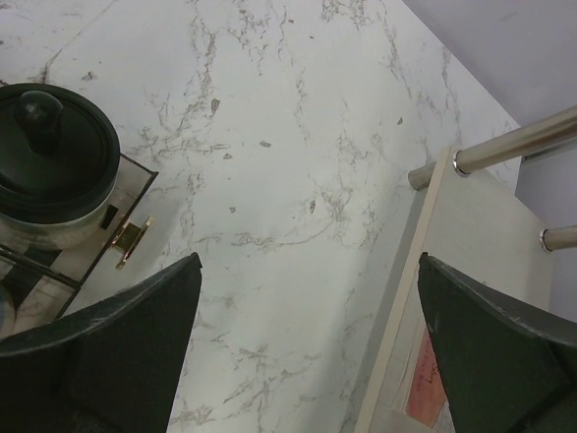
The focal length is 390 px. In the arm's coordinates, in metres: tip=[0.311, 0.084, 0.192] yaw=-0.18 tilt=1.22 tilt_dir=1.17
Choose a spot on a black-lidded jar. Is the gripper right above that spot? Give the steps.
Black-lidded jar: at (49, 161)
Where the gripper would land: (190, 296)
Error right in the image ≈ -0.095 m
Error up in the image ≈ 0.047 m
Image right, in the arm's axes = (cos(yaw), sin(yaw)) = (cos(-0.18), sin(-0.18)) = (0.984, -0.179)
Image up, in the arm's axes = (-sin(yaw), cos(yaw)) = (0.179, 0.984)
Move = error right × image right + error up × image up = -0.095 × (0.984, -0.179) + 0.047 × (0.179, 0.984) = (-0.085, 0.063) m
Target = tip + move = (0.311, 0.084) + (-0.085, 0.063) = (0.226, 0.147) m
Distance to move = √((-0.085)² + 0.063²) = 0.106 m
Lined up (within 0.02 m)? 0.106 ≥ 0.02, so no
